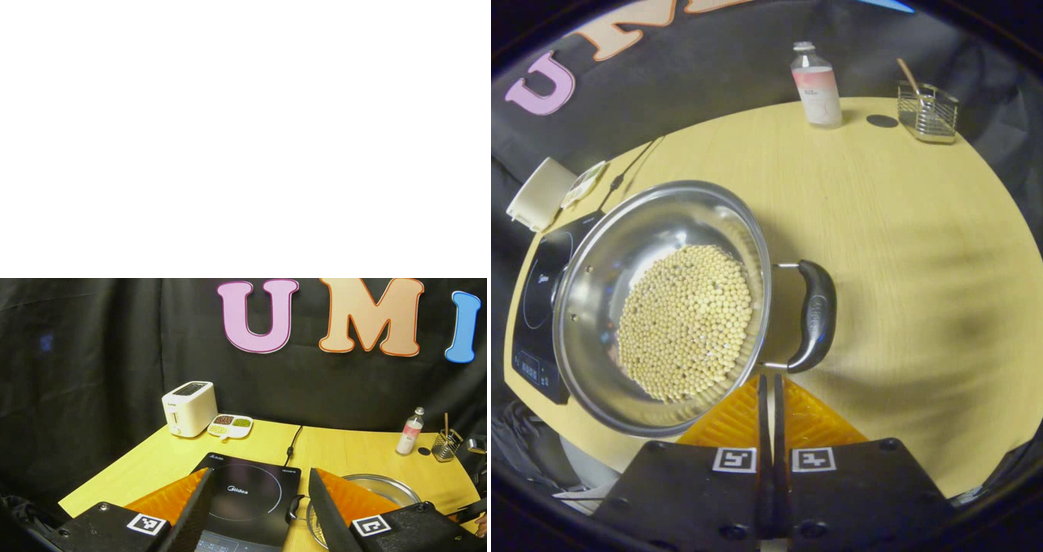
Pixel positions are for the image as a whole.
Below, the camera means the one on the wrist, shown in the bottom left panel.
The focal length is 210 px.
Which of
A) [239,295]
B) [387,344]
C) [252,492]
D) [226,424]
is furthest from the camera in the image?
[226,424]

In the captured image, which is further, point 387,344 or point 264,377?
point 264,377

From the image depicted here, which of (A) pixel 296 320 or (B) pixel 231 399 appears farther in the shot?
(B) pixel 231 399

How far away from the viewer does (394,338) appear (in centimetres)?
48.6

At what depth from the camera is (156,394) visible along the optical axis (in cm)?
85.4

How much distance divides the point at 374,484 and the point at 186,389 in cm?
65.9

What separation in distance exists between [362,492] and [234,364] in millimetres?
712

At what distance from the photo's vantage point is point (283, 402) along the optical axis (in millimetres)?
759

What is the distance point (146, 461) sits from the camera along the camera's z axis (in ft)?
1.886

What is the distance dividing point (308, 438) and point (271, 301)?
536 mm

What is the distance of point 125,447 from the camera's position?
788 millimetres

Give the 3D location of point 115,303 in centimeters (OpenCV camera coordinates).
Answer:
(-50.5, -44.3, 57.6)

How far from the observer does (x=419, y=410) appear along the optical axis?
0.465 metres

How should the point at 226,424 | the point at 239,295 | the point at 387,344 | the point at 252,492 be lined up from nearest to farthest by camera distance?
the point at 252,492 → the point at 387,344 → the point at 239,295 → the point at 226,424

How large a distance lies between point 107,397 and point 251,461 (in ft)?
1.935

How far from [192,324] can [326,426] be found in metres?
0.688

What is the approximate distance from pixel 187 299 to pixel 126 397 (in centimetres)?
50.4

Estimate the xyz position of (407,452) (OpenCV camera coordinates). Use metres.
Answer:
(0.514, 0.165, 0.516)

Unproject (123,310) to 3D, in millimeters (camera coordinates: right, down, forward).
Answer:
(-480, -423, 614)

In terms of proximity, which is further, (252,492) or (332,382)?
(332,382)

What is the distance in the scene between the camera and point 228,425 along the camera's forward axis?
0.771m

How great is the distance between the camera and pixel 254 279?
0.561 meters

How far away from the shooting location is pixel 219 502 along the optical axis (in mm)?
405
